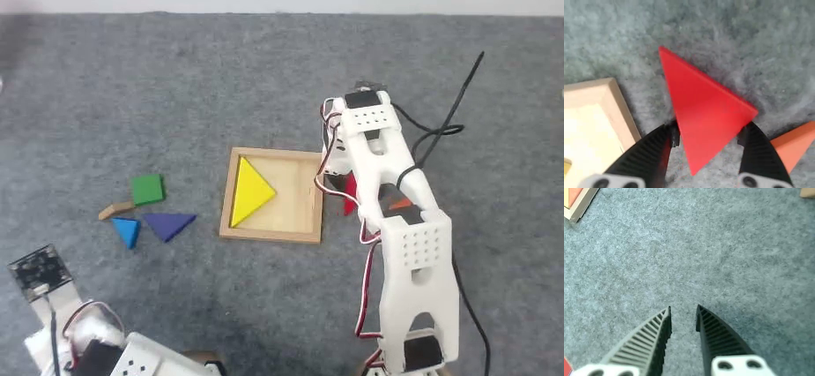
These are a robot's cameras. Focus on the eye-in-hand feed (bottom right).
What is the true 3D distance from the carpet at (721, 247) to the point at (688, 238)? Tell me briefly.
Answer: Around 3 centimeters, point to point.
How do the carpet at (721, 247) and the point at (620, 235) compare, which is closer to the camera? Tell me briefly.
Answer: The carpet at (721, 247) is closer.
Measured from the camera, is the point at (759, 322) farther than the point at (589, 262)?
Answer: nope
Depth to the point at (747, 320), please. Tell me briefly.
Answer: Depth: 14 centimeters.
